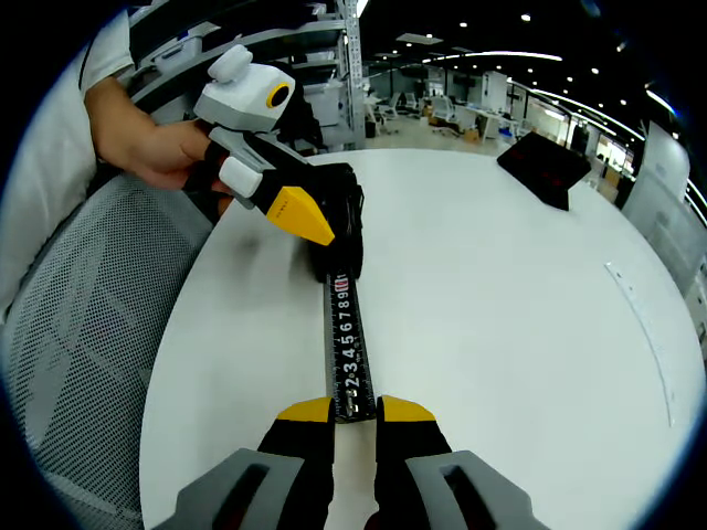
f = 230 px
[request] Point [484, 112]: less than 2000 mm from camera?
[A] Yes [B] No
[reply] B
[request] Taking depth into account, what's the distance between point [484, 112] and point [508, 114]?
[A] 1256 mm [B] 824 mm
[reply] B
[request] Tell me the distance from the viewpoint to point [272, 316].
[A] 180 mm [B] 284 mm [C] 114 mm [D] 72 mm
[reply] A
[request] Point [275, 348] vs point [377, 220], which is nearer the lens?
[A] point [377, 220] [B] point [275, 348]
[reply] B
[request] Depth comparison between point [508, 114] and point [403, 378]: which is farther?
[A] point [508, 114] [B] point [403, 378]
[reply] A
[request] I'd like to know the distance between point [377, 220] and point [371, 134].
[A] 2205 mm [B] 3632 mm
[reply] B
